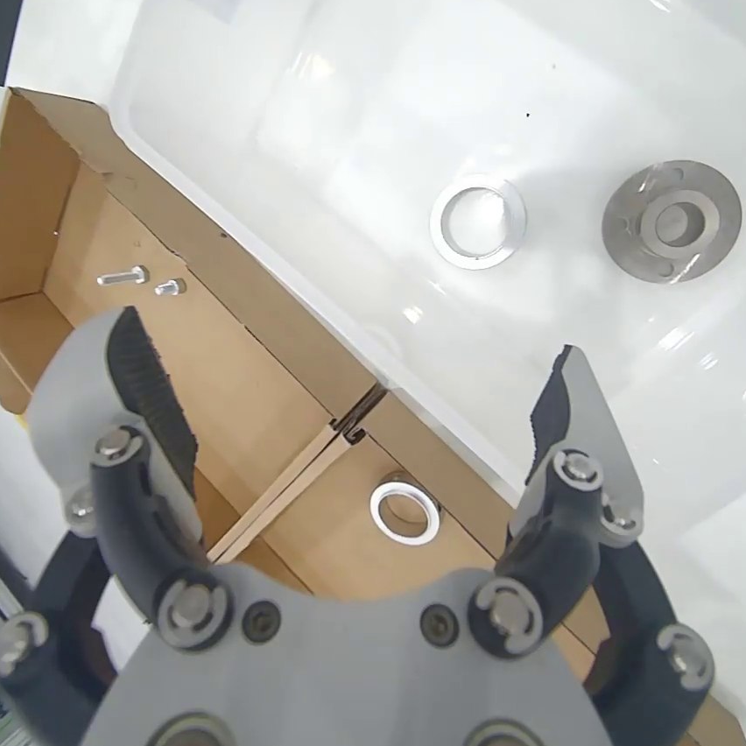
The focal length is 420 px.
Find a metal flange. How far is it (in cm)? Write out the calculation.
Pixel: (673, 222)
Edges: (657, 164), (686, 280)
Apparent span = √((686 − 657)² + (280 − 164)²) = 120 px
True span ≈ 5.5 cm
Depth = focal length × true span ÷ apparent span = 420 × 5.5 ÷ 120 = 19.2 cm
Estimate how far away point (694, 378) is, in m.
0.203
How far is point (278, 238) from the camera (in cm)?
28.5
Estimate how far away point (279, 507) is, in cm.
25.7
